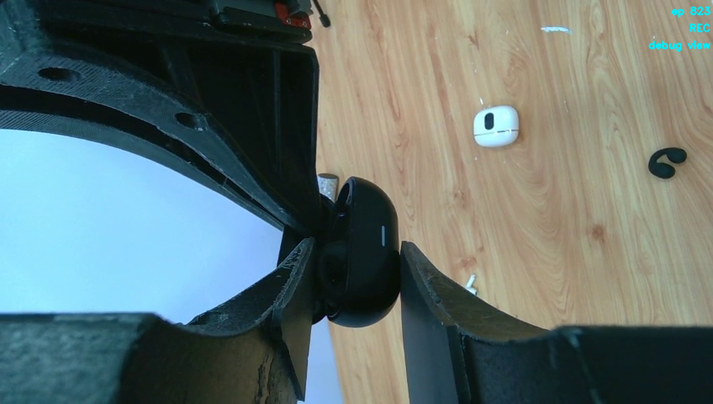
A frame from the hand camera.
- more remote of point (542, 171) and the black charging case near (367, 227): point (542, 171)
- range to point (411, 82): 53.2 cm
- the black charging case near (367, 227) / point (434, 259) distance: 41.1 cm
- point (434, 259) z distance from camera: 53.8 cm
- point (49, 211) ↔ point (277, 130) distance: 63.7 cm
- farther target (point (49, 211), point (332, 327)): point (332, 327)
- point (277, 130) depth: 14.2 cm
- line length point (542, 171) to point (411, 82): 23.5 cm
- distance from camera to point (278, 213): 15.1 cm
